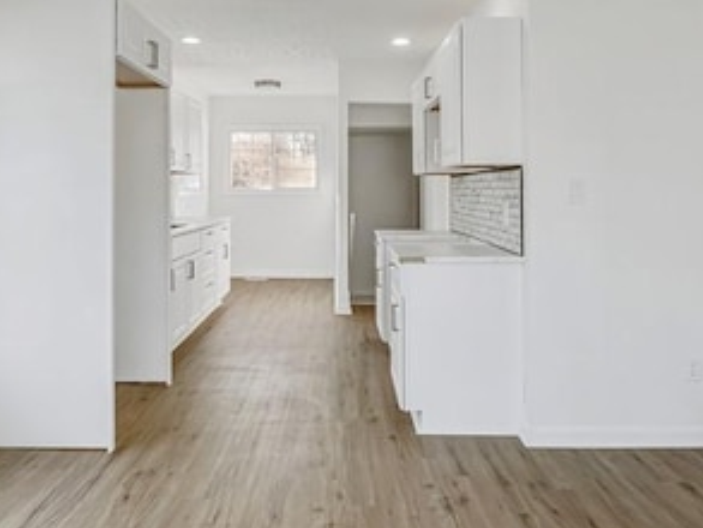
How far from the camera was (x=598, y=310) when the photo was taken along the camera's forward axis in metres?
3.38

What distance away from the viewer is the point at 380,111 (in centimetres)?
689

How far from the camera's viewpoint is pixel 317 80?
24.8ft

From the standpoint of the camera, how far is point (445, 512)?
275 cm

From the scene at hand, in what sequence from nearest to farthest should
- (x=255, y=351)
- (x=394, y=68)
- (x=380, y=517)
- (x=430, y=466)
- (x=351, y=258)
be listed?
(x=380, y=517) → (x=430, y=466) → (x=255, y=351) → (x=394, y=68) → (x=351, y=258)

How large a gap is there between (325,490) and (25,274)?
1785 mm

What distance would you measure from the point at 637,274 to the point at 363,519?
5.98 feet

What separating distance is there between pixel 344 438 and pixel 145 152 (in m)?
2.23

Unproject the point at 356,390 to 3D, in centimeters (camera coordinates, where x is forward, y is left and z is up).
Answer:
(431, -2, -79)

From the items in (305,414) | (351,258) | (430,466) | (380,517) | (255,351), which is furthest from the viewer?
(351,258)

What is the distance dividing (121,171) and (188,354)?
1683 mm

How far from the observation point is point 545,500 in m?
2.88

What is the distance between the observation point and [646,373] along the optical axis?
11.2ft

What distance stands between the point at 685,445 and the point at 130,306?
11.0ft

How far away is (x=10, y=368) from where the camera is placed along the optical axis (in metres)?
3.25

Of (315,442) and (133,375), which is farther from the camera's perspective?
(133,375)

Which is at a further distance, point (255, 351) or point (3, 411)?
point (255, 351)

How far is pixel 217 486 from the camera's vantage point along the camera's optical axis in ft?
9.70

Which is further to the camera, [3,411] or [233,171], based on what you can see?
[233,171]

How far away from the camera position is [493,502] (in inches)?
112

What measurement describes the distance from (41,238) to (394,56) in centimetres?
420

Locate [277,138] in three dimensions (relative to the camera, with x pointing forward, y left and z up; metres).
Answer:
(8.94, 1.07, 1.81)

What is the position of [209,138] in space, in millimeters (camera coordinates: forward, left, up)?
(8886, 2011, 1802)
